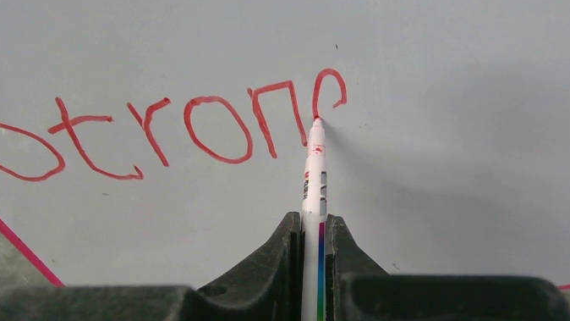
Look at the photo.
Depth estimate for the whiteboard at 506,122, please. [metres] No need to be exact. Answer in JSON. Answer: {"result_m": 0.20}
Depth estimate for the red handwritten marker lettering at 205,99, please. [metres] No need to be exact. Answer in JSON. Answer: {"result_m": 0.18}
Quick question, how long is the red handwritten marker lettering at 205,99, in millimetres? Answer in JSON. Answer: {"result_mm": 41}
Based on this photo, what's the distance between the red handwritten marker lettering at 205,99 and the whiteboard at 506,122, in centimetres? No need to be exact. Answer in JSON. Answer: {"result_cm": 16}
